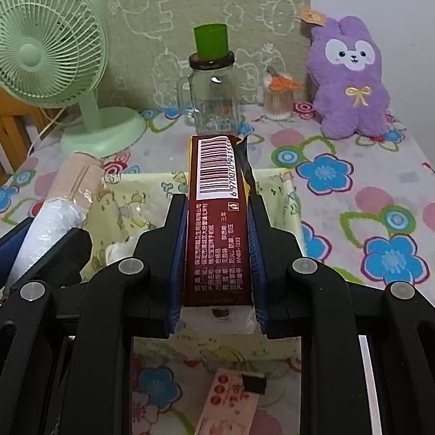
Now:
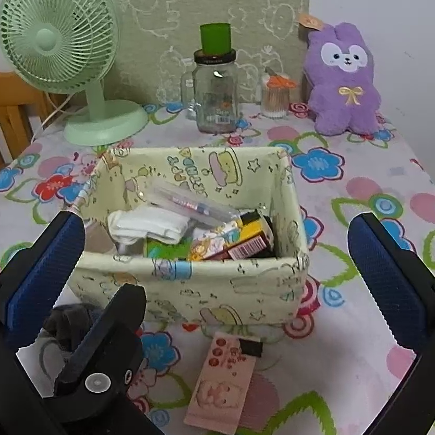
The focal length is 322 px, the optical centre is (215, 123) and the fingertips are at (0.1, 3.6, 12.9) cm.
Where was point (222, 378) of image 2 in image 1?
[225, 416]
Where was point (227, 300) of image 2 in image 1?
[226, 342]
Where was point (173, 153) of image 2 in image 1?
[167, 179]
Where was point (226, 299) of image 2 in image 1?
[225, 341]
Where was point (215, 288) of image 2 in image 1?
[213, 333]
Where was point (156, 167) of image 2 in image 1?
[149, 193]
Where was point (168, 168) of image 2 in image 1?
[162, 195]
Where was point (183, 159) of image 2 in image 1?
[178, 184]
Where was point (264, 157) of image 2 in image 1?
[266, 179]
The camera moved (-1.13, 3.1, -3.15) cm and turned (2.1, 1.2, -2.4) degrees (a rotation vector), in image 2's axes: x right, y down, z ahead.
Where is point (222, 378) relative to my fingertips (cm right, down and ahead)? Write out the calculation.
Match in image 1: (225, 416)
Lens distortion: too large to triangulate
Depth by eye ~ 19.2 cm
Right of the camera ~ 0.6 cm
Down from the camera ~ 19.7 cm
From the fingertips = (right, down, depth) - fingertips = (0.6, 19.7, 19.2) - (0.1, 3.6, 12.9) = (0.5, 16.1, 6.3) cm
Would the fingertips close on that exact spot? no
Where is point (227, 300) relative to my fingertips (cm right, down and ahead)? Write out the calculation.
Match in image 1: (226, 342)
Lens distortion: too large to triangulate
Depth by eye ~ 22.0 cm
Right of the camera ~ 0.9 cm
Down from the camera ~ 13.5 cm
From the fingertips = (right, down, depth) - fingertips = (0.9, 13.5, 22.0) - (0.1, 3.6, 12.9) = (0.8, 9.9, 9.1) cm
Would the fingertips close on that exact spot? no
